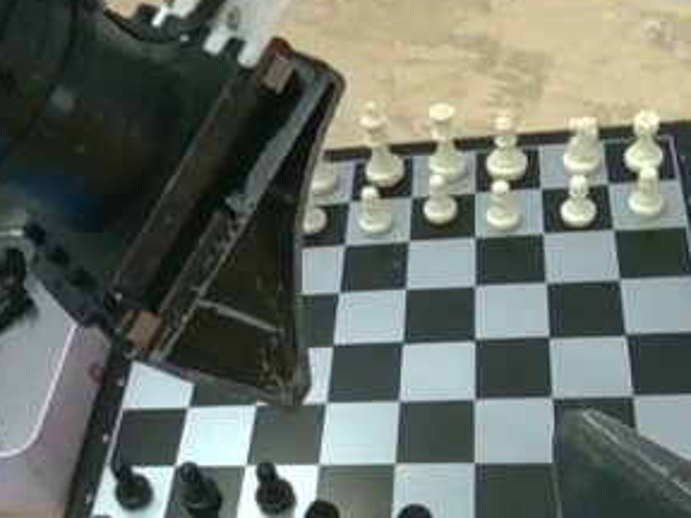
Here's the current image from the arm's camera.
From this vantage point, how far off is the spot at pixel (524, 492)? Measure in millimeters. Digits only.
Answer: 404
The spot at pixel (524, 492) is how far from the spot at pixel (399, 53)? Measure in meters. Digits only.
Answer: 0.330
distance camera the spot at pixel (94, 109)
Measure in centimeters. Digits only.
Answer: 26.7
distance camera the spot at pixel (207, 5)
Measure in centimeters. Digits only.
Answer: 29.6
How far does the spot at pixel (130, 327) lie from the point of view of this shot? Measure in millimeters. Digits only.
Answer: 281
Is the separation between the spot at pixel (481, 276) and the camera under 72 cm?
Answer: yes
